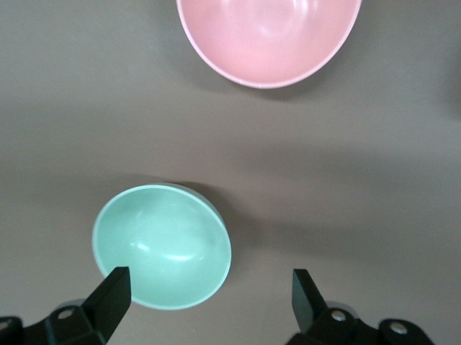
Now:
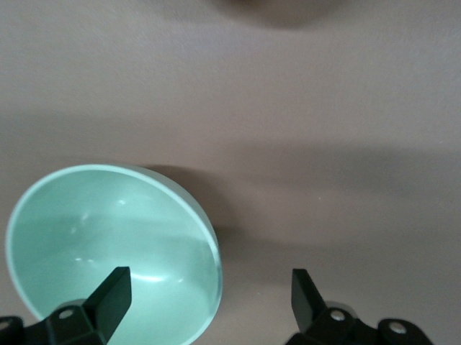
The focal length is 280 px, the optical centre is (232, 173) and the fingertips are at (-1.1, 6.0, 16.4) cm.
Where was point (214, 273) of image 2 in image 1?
[225, 253]
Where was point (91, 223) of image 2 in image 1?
[142, 221]
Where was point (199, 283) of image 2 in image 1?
[213, 260]
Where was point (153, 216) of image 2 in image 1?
[183, 215]
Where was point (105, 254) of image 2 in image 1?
[148, 240]
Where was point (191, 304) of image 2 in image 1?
[206, 274]
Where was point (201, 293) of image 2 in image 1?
[214, 267]
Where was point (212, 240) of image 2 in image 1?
[224, 229]
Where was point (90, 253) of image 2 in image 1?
[139, 240]
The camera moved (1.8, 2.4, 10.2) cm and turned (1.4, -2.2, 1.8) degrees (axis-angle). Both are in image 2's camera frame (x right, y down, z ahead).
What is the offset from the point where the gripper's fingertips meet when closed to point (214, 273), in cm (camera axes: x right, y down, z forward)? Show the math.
In image 1: (225, 253)
Lens distortion: small
With the camera's turn undone = (225, 253) rotated by (-1.4, 2.2, -1.8) degrees = (238, 260)
Parallax in x = 238 - 214 = 24 px
Pixels from centre = 238 - 232 = 6 px
Depth = (focal length * move right - pixels from centre * move ahead) / parallax = (280 * 1.8 - 6 * 10.2) / 24 = (504 - 61.2) / 24 = 442.8 / 24 = 18.4 cm
Right of the camera = (x - centre x) * depth / focal length = (214 - 232) * 18.4 / 280 = -1.2 cm
Down from the camera = (y - centre y) * depth / focal length = (273 - 173) * 18.4 / 280 = 6.6 cm
From the fingertips = (right, down, depth) - fingertips = (-1.2, 6.6, 18.4) - (-1.1, 6.0, 16.4) = (-0.1, 0.6, 2.0) cm
Between the fingers? no
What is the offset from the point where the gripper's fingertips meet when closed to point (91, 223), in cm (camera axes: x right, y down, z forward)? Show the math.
In image 1: (142, 221)
Lens distortion: small
With the camera's turn undone = (142, 221) rotated by (-1.4, 2.2, -1.8) degrees = (155, 230)
Parallax in x = 155 - 91 = 64 px
Pixels from centre = 155 - 232 = -77 px
Depth = (focal length * move right - pixels from centre * move ahead) / parallax = (280 * 1.8 - (-77) * 10.2) / 64 = (504 - (-785.4)) / 64 = 1289.4 / 64 = 20.1 cm
Right of the camera = (x - centre x) * depth / focal length = (91 - 232) * 20.1 / 280 = -10.1 cm
Down from the camera = (y - centre y) * depth / focal length = (223 - 173) * 20.1 / 280 = 3.6 cm
From the fingertips = (right, down, depth) - fingertips = (-10.1, 3.6, 20.1) - (-1.1, 6.0, 16.4) = (-9.0, -2.4, 3.7) cm
Between the fingers? no
